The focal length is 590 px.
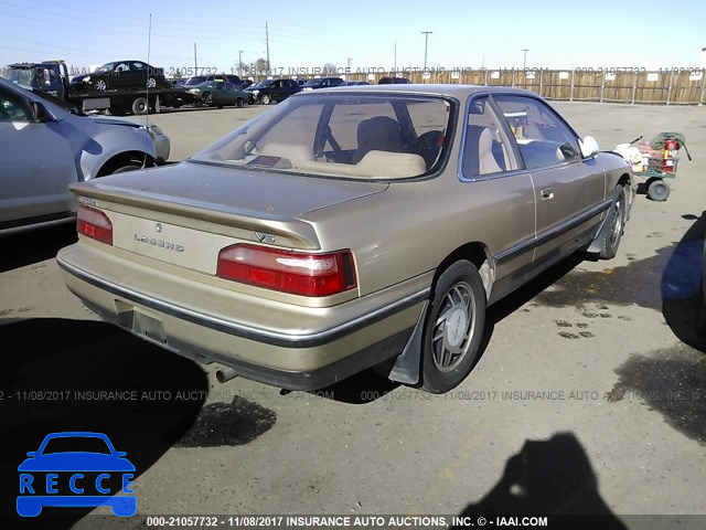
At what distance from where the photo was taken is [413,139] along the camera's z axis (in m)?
3.50

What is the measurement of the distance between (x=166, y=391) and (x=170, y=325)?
32.5 inches

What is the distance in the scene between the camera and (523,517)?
242cm

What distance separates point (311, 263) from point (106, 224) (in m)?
1.34

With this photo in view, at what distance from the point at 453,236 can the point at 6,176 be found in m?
4.13

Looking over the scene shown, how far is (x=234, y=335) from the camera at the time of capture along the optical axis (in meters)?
2.45

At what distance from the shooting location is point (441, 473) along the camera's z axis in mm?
2684

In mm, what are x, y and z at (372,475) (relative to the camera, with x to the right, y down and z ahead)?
(87, 945, 2668)

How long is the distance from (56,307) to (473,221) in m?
3.25

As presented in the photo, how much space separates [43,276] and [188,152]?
806 cm

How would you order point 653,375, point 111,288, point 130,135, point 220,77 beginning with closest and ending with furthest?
point 111,288 → point 653,375 → point 130,135 → point 220,77

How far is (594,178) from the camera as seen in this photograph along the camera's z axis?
483 cm

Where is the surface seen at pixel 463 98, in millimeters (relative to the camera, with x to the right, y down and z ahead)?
(656, -983, 3514)

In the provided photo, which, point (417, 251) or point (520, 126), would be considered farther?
point (520, 126)

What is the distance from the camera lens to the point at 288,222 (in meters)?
2.37

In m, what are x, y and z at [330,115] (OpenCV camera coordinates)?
(-0.15, -1.00, 3.95)

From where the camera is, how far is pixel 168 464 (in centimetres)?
272

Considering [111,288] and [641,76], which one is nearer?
[111,288]

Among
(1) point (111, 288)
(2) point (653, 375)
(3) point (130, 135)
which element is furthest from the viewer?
(3) point (130, 135)

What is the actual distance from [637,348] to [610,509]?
5.76 ft

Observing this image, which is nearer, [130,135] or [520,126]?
[520,126]

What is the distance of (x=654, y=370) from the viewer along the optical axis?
3.63 metres

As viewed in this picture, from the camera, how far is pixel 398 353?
2902 millimetres
